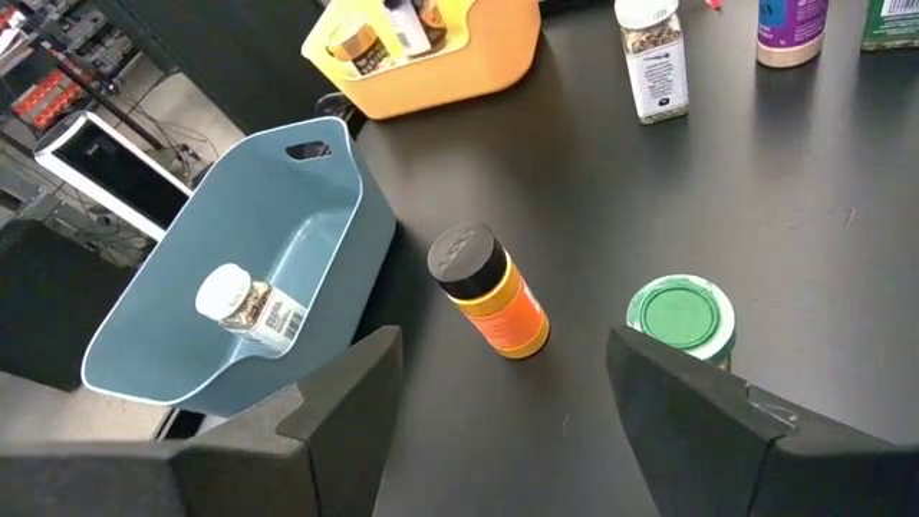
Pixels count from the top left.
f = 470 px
Which gripper side, left or right, should face away from the green-lidded spice jar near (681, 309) for a sideways push, as the camera sees it?
A: left
B: right
A: left
Project the centers of the green-lidded spice jar and the black lid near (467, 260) onto the image's horizontal axis. Which end of the resulting interval, left or right, comes from the black lid?
A: right
B: left
B: left
